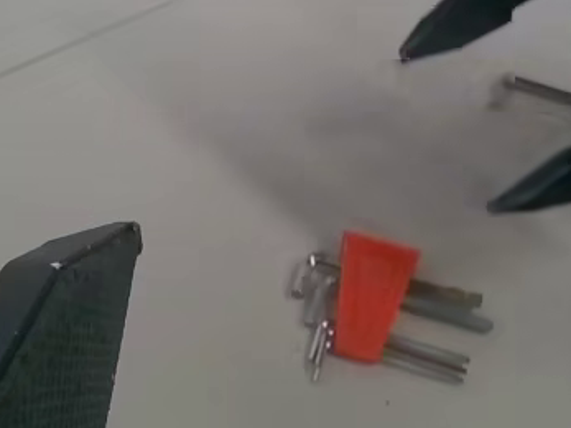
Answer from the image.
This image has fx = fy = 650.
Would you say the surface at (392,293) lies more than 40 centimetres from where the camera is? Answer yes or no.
No
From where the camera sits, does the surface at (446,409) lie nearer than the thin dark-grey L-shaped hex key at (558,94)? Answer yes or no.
Yes
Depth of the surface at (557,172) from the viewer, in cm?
About 21.2 centimetres
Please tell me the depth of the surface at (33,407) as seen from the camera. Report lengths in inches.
About 2.6 inches
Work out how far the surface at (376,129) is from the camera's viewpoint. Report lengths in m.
About 0.289 metres
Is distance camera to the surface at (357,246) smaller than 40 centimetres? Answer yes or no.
Yes
